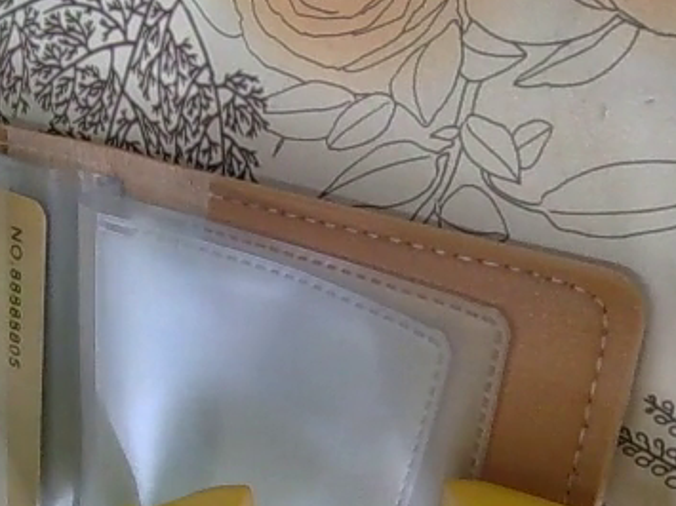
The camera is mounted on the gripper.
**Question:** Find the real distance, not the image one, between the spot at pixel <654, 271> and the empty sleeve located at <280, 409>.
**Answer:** Best guess: 54 mm.

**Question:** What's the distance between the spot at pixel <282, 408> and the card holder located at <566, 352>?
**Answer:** ~41 mm

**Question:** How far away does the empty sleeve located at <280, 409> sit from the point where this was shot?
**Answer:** Around 106 mm.

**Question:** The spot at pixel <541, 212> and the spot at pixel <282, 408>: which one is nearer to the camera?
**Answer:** The spot at pixel <541, 212> is nearer the lens.

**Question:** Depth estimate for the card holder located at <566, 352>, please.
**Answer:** It's 86 mm away.

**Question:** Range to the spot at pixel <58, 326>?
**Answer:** Approximately 122 mm.

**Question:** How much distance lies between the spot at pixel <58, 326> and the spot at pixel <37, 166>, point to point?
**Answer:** approx 26 mm

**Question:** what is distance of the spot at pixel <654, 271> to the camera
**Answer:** 81 mm from the camera.

